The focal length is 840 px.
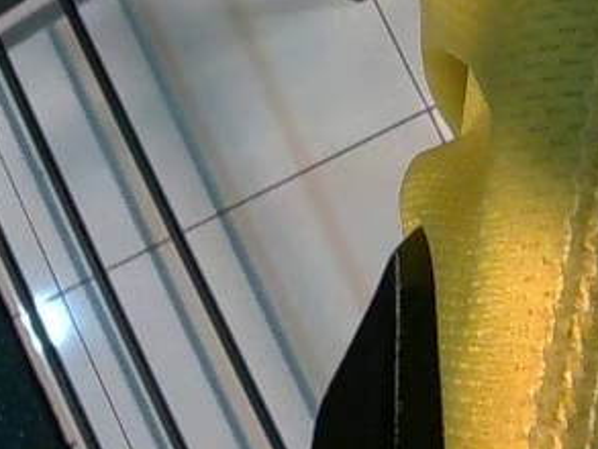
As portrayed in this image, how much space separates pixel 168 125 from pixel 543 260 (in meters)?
0.93

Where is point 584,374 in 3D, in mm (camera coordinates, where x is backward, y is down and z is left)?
(-67, 12, -23)

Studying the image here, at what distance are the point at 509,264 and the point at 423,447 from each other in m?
0.02

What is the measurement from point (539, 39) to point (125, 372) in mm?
1003

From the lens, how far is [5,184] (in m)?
1.07

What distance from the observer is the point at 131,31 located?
38.63 inches

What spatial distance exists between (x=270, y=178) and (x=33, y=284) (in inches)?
13.73

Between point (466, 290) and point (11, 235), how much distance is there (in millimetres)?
1069

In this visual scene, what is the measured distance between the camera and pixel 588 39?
0.07m

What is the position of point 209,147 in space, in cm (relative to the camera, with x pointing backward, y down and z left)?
(-95.5, -8.8, 10.1)

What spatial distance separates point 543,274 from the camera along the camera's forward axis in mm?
67

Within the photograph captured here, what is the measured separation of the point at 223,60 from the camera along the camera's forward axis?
937 mm

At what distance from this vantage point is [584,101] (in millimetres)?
66

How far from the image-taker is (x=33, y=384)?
1.09 m

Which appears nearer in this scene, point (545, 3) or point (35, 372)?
point (545, 3)

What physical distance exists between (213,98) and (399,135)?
0.23 meters

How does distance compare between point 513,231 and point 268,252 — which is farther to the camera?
point 268,252

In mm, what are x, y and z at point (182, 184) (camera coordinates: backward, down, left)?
(-974, -47, 132)

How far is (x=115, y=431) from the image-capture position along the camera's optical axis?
1.04 metres

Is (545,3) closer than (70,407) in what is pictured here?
Yes

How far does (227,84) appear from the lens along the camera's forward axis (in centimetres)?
93.8
